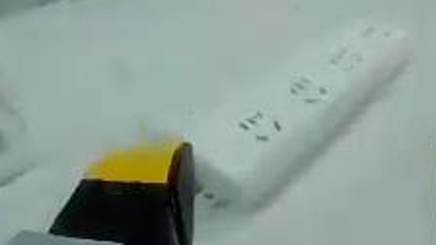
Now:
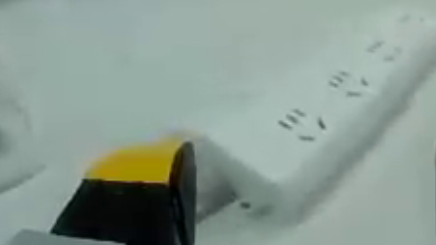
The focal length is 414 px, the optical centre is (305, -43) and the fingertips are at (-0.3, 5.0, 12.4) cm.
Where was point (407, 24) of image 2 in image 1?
[373, 37]
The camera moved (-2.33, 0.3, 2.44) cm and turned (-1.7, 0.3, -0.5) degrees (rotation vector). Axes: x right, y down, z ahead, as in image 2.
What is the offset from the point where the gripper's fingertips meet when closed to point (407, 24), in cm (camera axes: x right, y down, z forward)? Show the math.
Match in image 1: (373, 37)
Lens distortion: small
With the camera's turn undone = (373, 37) rotated by (1.7, -0.3, 0.5) degrees = (370, 25)
Parallax in x = 370 - 407 = -37 px
Pixels from centre = 370 - 305 = 65 px
Depth = (focal length * move right - pixels from centre * move ahead) / parallax = (414 * (-2.33) - 65 * 2.44) / (-37) = (-964.62 - 158.6) / (-37) = -1123.22 / (-37) = 30.4 cm
Right of the camera ≈ 7.7 cm
Down from the camera ≈ 5.1 cm
Offset = (right, down, depth) - fingertips = (7.7, 5.1, 30.4) - (-0.3, 5.0, 12.4) = (8.0, 0.1, 18.0) cm
Between the fingers? no
